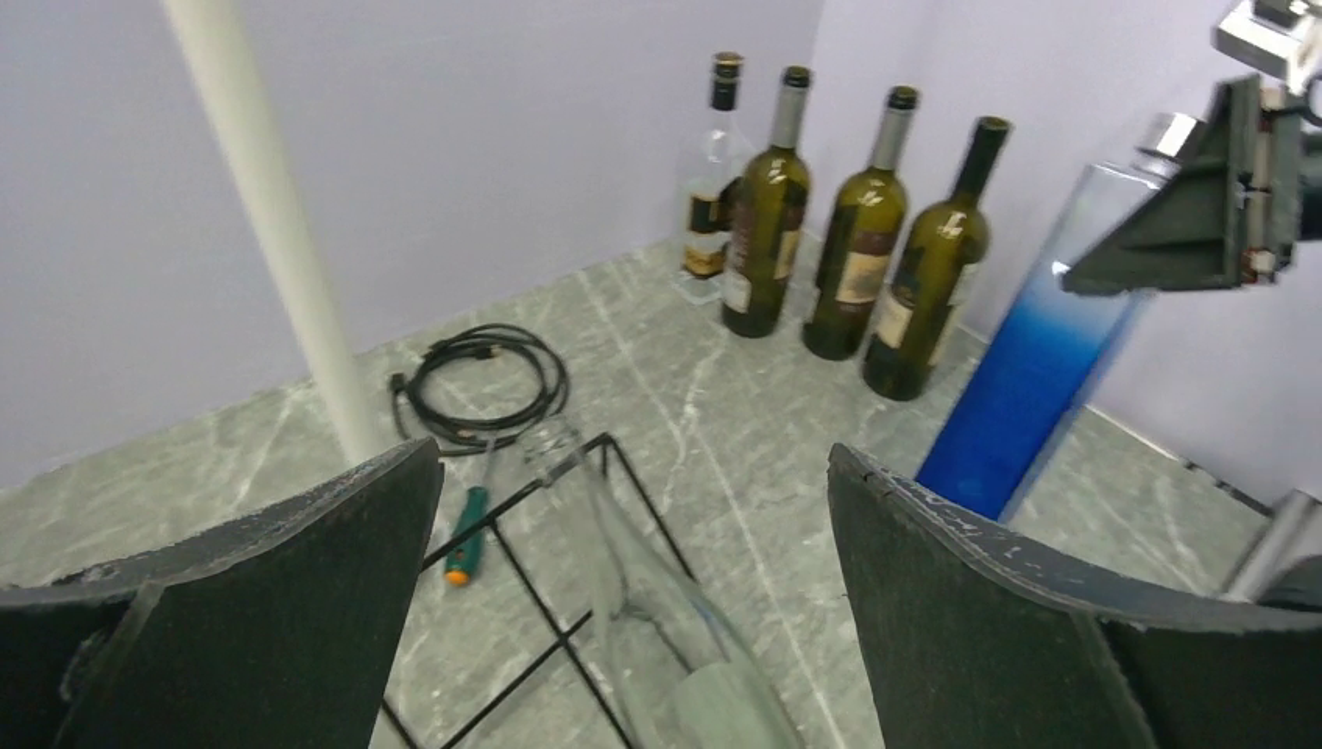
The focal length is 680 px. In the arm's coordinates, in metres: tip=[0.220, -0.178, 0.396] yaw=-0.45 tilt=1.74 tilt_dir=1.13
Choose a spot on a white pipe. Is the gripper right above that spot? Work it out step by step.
White pipe: pixel (222, 42)
Going straight down, the gripper lands: below the picture
Offset right in the picture ≈ -0.175 m
Offset up in the picture ≈ 0.188 m
Picture right, in the arm's axes = (cos(yaw), sin(yaw)) = (cos(-0.45), sin(-0.45)) = (0.900, -0.435)
Picture up, in the arm's axes = (-sin(yaw), cos(yaw)) = (0.435, 0.900)
Move = offset right · picture right + offset up · picture up = -0.175 · (0.900, -0.435) + 0.188 · (0.435, 0.900) = (-0.076, 0.245) m
New position = tip + move = (0.220, -0.178) + (-0.076, 0.245) = (0.144, 0.067) m
Distance to move = √((-0.076)² + 0.245²) = 0.257 m
Lined up (within 0.02 m)? 0.257 ≥ 0.02, so no
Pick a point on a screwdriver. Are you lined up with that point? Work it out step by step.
Screwdriver: pixel (465, 568)
Going straight down, the gripper lands: below the picture
Offset right in the picture ≈ -0.123 m
Offset up in the picture ≈ 0.197 m
Picture right, in the arm's axes = (cos(yaw), sin(yaw)) = (cos(-0.45), sin(-0.45)) = (0.900, -0.435)
Picture up, in the arm's axes = (-sin(yaw), cos(yaw)) = (0.435, 0.900)
Move = offset right · picture right + offset up · picture up = -0.123 · (0.900, -0.435) + 0.197 · (0.435, 0.900) = (-0.025, 0.231) m
New position = tip + move = (0.220, -0.178) + (-0.025, 0.231) = (0.195, 0.053) m
Distance to move = √((-0.025)² + 0.231²) = 0.232 m
Lined up (within 0.02 m)? 0.232 ≥ 0.02, so no
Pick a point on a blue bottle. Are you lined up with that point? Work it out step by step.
Blue bottle: pixel (1062, 331)
Going straight down, the gripper lands: below the picture
Offset right in the picture ≈ 0.257 m
Offset up in the picture ≈ 0.226 m
Picture right, in the arm's axes = (cos(yaw), sin(yaw)) = (cos(-0.45), sin(-0.45)) = (0.900, -0.435)
Picture up, in the arm's axes = (-sin(yaw), cos(yaw)) = (0.435, 0.900)
Move = offset right · picture right + offset up · picture up = 0.257 · (0.900, -0.435) + 0.226 · (0.435, 0.900) = (0.330, 0.092) m
New position = tip + move = (0.220, -0.178) + (0.330, 0.092) = (0.550, -0.086) m
Distance to move = √(0.330² + 0.092²) = 0.343 m
Lined up (within 0.02 m)? 0.343 ≥ 0.02, so no
